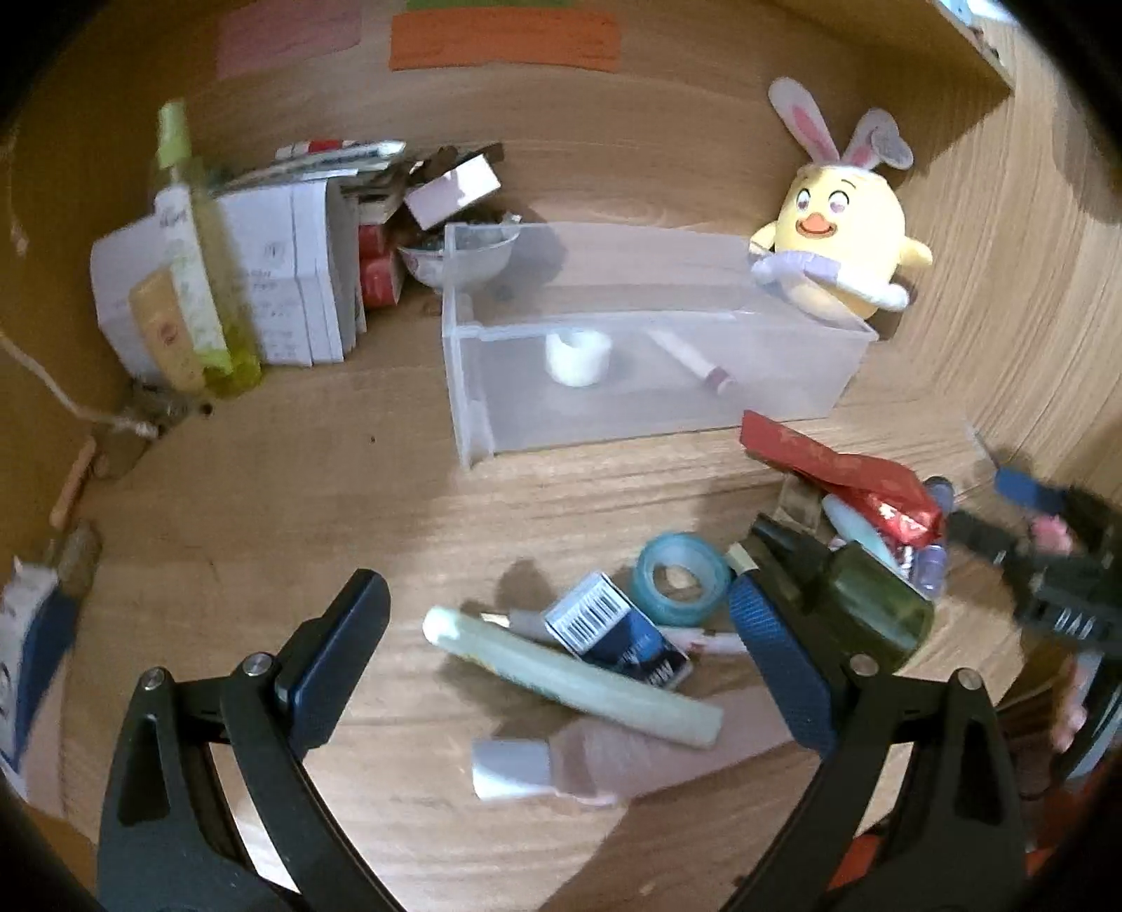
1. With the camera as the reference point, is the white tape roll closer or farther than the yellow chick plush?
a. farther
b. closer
b.
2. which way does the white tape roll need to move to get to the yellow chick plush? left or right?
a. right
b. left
a.
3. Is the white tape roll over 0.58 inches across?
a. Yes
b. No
a.
